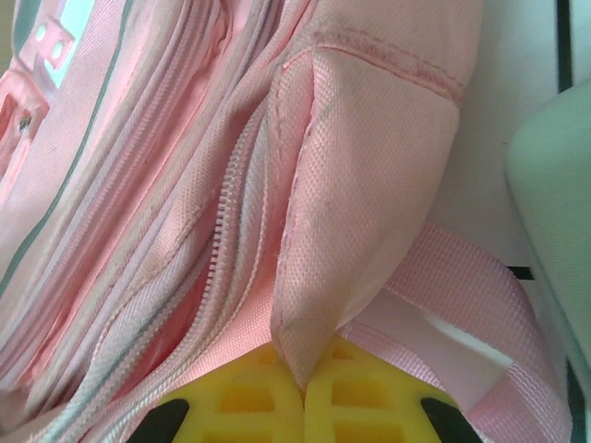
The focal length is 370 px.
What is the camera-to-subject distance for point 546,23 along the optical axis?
0.381 ft

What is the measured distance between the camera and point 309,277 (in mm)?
76

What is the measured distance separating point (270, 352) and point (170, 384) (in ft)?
0.174

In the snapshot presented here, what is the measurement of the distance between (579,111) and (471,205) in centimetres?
4.0

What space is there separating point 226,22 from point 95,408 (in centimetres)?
15.3

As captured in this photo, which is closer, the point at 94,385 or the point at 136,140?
the point at 94,385

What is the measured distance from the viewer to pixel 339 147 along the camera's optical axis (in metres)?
0.079

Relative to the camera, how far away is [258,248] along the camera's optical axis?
0.097 m

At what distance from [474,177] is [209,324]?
3.94 inches

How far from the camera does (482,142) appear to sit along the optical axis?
12.5 centimetres

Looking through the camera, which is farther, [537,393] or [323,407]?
[537,393]

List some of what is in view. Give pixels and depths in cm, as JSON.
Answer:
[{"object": "strap", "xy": [461, 287], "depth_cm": 11.1}, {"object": "open zipper", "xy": [225, 240], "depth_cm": 9.9}]

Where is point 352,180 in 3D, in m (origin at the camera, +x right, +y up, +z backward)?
(0.012, 0.010, -0.079)

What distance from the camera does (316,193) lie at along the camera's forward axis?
7.8cm

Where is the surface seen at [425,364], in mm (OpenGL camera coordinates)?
(41, -44, -114)

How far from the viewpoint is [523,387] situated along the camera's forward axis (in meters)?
0.104

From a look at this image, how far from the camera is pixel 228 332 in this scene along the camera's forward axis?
0.109m

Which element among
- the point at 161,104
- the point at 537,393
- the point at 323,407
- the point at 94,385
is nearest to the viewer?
the point at 323,407
